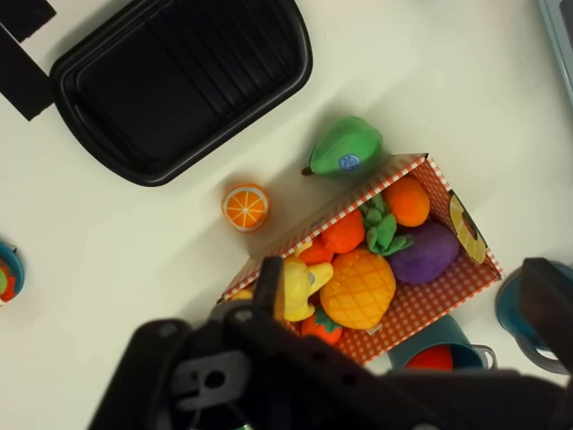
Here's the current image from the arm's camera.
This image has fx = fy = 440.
Q1. Looking at this photo, what's the depth of pixel column 53, row 378? Report lengths in mm.
A1. ~618 millimetres

Q2. What is the depth value of pixel column 206, row 254? Report lengths in mm.
A2. ~552 millimetres

Q3. farther from camera: pixel column 497, row 332 or pixel column 473, row 186?
A3. pixel column 497, row 332

Q4. What's the distance from my viewpoint to pixel column 153, row 195? Report lengths in mm.
A4. ~518 millimetres

Q5. At what distance from the camera does the red-checked open box at column 426, row 303 appear? Report lengths in mm.
A5. ~503 millimetres

Q6. I want to know how far the pineapple plush toy at column 357, row 289 is from the camera. Report lengths in mm.
A6. ~485 millimetres

Q7. Now find how far pixel column 473, row 186 is from the pineapple plush toy at column 357, row 289. Report lengths in mm.
A7. ~200 millimetres

Q8. Kindly provide the distance between pixel column 206, row 254 and the red-checked open box at column 426, row 303. Report lengths in mm.
A8. ~273 millimetres

